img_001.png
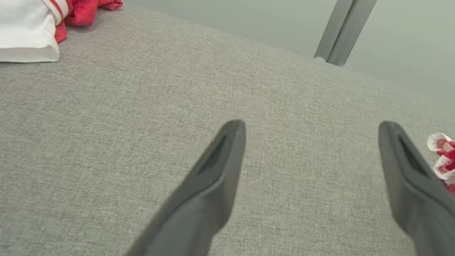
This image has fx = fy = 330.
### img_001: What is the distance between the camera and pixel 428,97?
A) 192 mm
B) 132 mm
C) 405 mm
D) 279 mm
C

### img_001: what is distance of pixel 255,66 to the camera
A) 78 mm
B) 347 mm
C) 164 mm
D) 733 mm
B

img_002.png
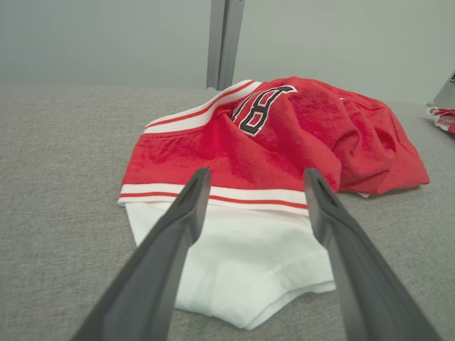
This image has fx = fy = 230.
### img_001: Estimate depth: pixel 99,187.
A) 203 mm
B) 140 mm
A

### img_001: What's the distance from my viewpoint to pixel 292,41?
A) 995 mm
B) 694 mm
B

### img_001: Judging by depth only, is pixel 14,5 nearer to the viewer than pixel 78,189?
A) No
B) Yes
A

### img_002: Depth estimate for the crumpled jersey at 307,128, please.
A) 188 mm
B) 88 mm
A

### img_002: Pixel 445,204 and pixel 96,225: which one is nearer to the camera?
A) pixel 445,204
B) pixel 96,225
B

